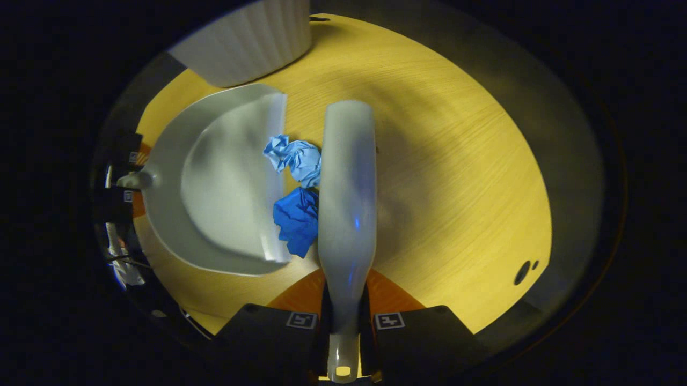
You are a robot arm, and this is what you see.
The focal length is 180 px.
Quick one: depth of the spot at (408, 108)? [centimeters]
15.1

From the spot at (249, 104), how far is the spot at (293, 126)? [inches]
3.0

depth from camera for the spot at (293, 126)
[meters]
0.150

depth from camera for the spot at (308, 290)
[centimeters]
9.5

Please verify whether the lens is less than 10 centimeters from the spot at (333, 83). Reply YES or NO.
NO

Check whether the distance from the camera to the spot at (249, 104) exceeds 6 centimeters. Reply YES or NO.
YES

